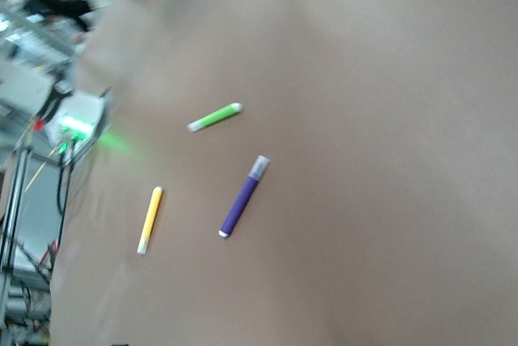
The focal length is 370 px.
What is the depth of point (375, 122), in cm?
43.6
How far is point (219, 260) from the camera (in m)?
0.549
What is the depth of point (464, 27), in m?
0.394
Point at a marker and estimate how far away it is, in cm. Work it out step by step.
Pixel: (261, 162)
Edges: (223, 235), (265, 157)
Span in pixels = √((265 − 223)² + (235 − 157)²) = 89 px
Real span ≈ 13.1 cm
Distance from the camera = focal length × real span ÷ span in pixels = 370 × 13.1 ÷ 89 = 54.5 cm
